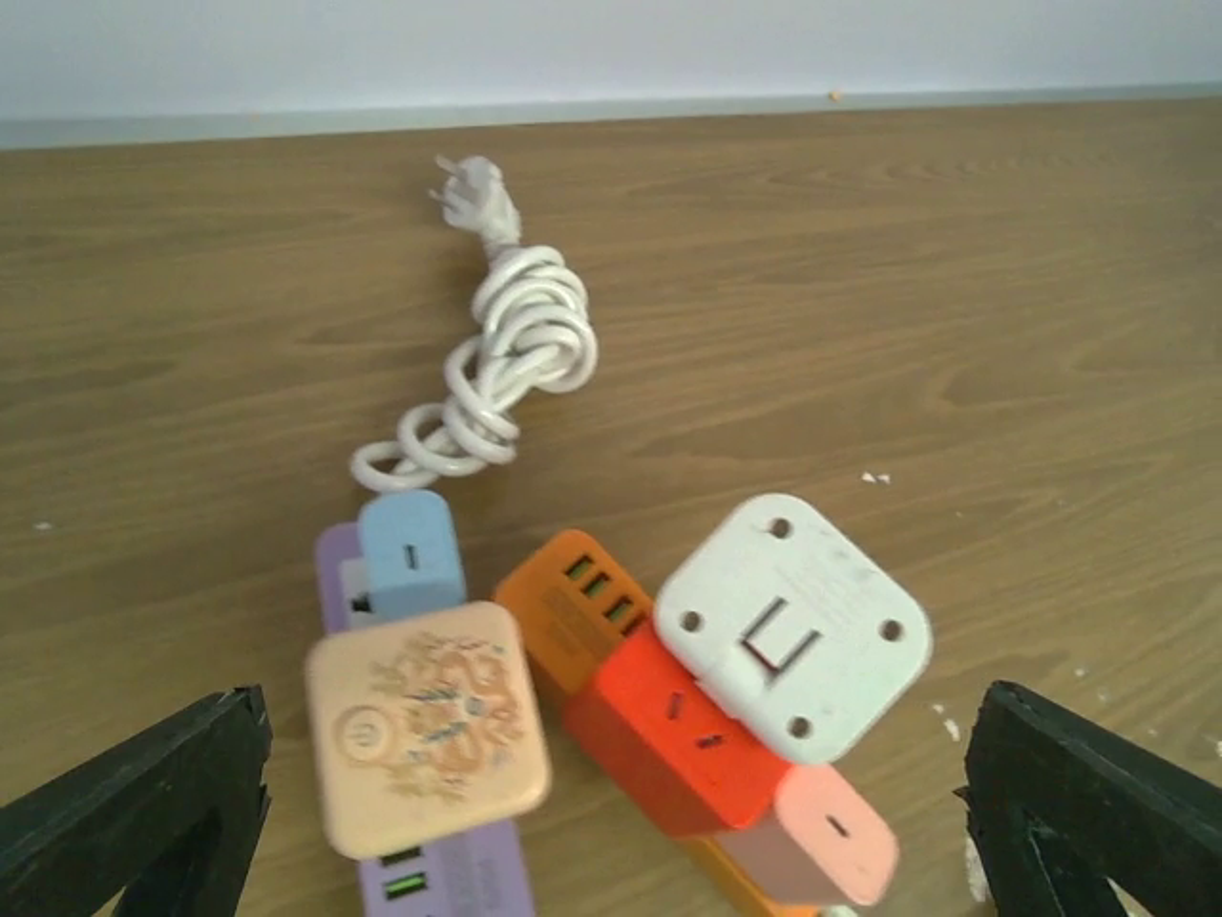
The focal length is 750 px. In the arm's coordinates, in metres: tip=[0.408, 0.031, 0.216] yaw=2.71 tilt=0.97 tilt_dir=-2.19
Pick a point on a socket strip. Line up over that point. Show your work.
Socket strip: pixel (468, 874)
Where the gripper would land: (505, 805)
Error right in the image ≈ -0.003 m
Error up in the image ≈ -0.015 m
Image right, in the arm's axes = (cos(yaw), sin(yaw)) = (cos(2.71), sin(2.71)) = (-0.908, 0.418)
Image up, in the arm's axes = (-sin(yaw), cos(yaw)) = (-0.418, -0.908)
Move = error right × image right + error up × image up = -0.003 × (-0.908, 0.418) + (-0.015) × (-0.418, -0.908) = (0.009, 0.012) m
Target = tip + move = (0.408, 0.031) + (0.009, 0.012) = (0.417, 0.043) m
Length of the move = √(0.009² + 0.012²) = 0.015 m
Lined up before the move (within 0.02 m)? 0.015 < 0.02, so yes
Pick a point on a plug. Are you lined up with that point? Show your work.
Plug: pixel (804, 640)
Where the gripper would land: (505, 805)
Error right in the image ≈ 0.076 m
Error up in the image ≈ 0.039 m
Image right, in the arm's axes = (cos(yaw), sin(yaw)) = (cos(2.71), sin(2.71)) = (-0.908, 0.418)
Image up, in the arm's axes = (-sin(yaw), cos(yaw)) = (-0.418, -0.908)
Move = error right × image right + error up × image up = 0.076 × (-0.908, 0.418) + 0.039 × (-0.418, -0.908) = (-0.085, -0.004) m
Target = tip + move = (0.408, 0.031) + (-0.085, -0.004) = (0.323, 0.027) m
Length of the move = √((-0.085)² + (-0.004)²) = 0.085 m
Lined up (within 0.02 m)? 0.085 ≥ 0.02, so no
